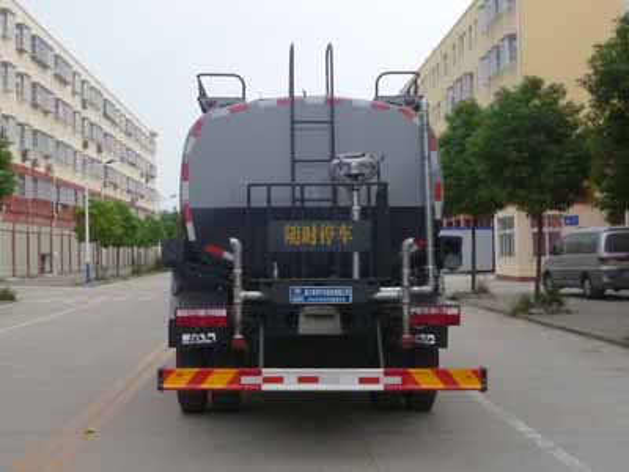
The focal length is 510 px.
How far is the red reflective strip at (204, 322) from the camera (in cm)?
395.0
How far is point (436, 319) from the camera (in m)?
3.950
